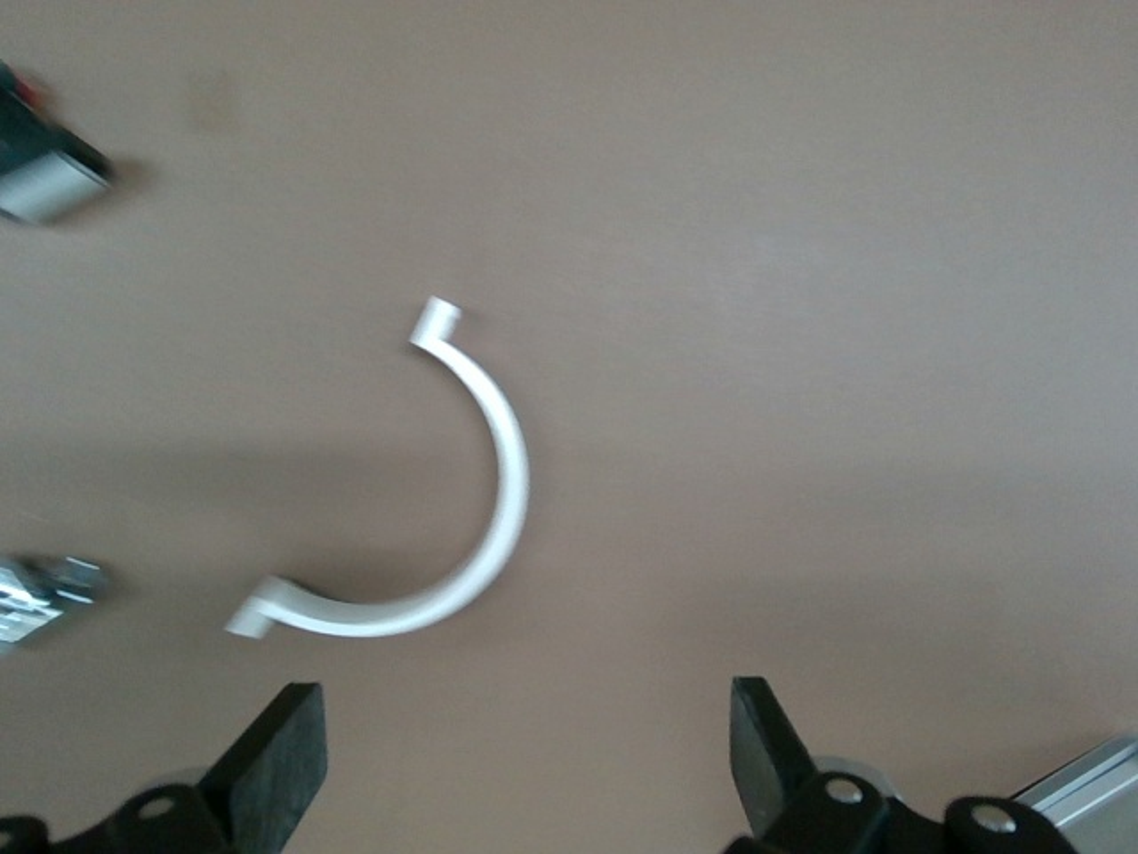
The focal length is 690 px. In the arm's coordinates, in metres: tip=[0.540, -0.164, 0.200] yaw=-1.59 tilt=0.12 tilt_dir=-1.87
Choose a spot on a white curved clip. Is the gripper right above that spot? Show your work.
White curved clip: pixel (278, 600)
Going straight down, the gripper lands at: (509, 510)
Error right in the picture ~ -0.117 m
Error up in the picture ~ -0.039 m
Picture right, in the arm's axes = (cos(yaw), sin(yaw)) = (cos(-1.59), sin(-1.59)) = (-0.019, -1.000)
Picture up, in the arm's axes = (-sin(yaw), cos(yaw)) = (1.000, -0.019)
Move = error right * picture right + error up * picture up = -0.117 * (-0.019, -1.000) + (-0.039) * (1.000, -0.019) = (-0.037, 0.118) m
New position = tip + move = (0.540, -0.164) + (-0.037, 0.118) = (0.503, -0.046) m
Length of the move = sqrt((-0.037)**2 + 0.118**2) = 0.124 m
Lined up (within 0.02 m)? 0.124 >= 0.02, so no
